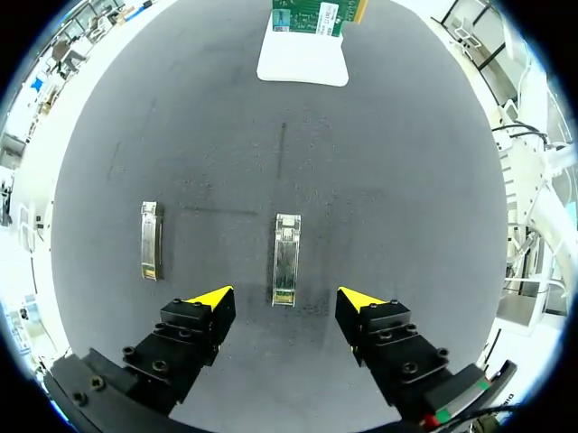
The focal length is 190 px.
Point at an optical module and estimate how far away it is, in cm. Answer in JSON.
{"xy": [286, 257], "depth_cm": 11.5}
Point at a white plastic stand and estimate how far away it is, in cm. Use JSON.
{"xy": [302, 66], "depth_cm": 12.9}
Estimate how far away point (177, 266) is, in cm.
11.5
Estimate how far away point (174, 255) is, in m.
0.116
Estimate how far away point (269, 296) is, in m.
0.118
